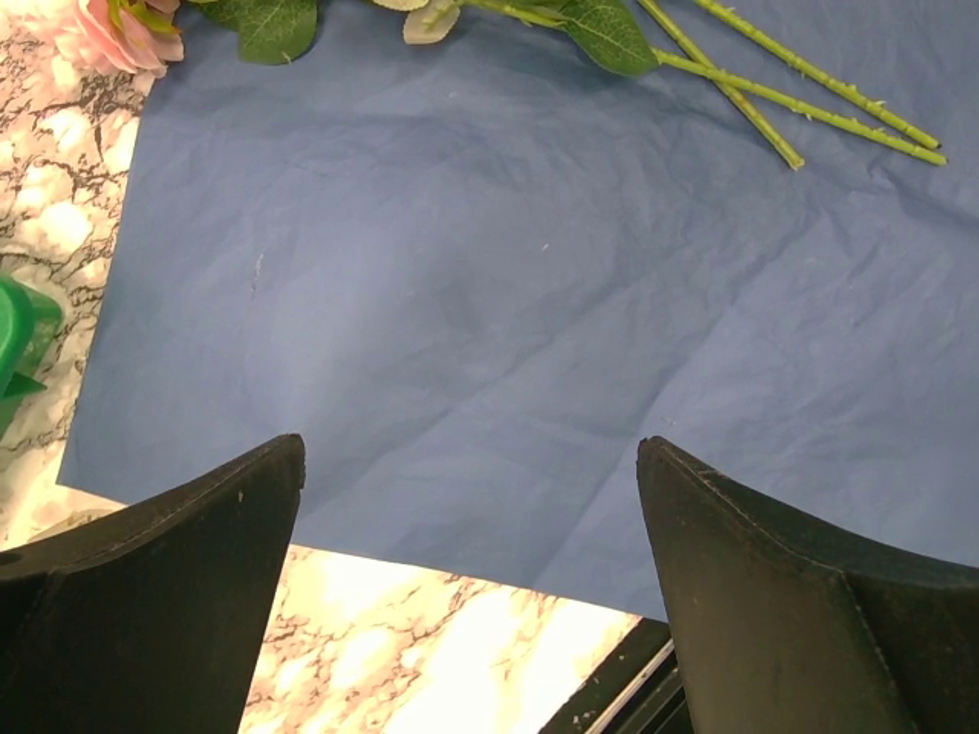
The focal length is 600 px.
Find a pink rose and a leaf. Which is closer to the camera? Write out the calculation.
Pink rose: pixel (107, 37), depth ≈ 22.5 cm
Leaf: pixel (603, 26), depth ≈ 26.5 cm
Comparison: 22.5 < 26.5
Closer: pink rose
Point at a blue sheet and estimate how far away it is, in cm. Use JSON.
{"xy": [478, 260], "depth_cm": 30.1}
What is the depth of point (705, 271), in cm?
31.7
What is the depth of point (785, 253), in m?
0.32
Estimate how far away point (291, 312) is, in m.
0.29
